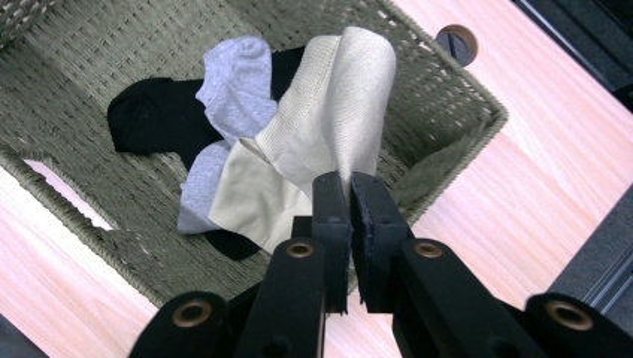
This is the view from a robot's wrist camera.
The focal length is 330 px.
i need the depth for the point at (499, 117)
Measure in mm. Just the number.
227
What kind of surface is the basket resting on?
A light wood-grain surface.
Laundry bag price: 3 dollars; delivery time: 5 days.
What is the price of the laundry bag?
The laundry bag costs 3 dollars.
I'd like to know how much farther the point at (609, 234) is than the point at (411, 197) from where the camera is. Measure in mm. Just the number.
794
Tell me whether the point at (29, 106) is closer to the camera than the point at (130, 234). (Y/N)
N
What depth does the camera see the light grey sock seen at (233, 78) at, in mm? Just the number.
309
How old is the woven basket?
I can't tell the basket's age from the photo.
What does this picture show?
A black robotic gripper is holding a piece of cream fabric over a woven basket that has socks in it.
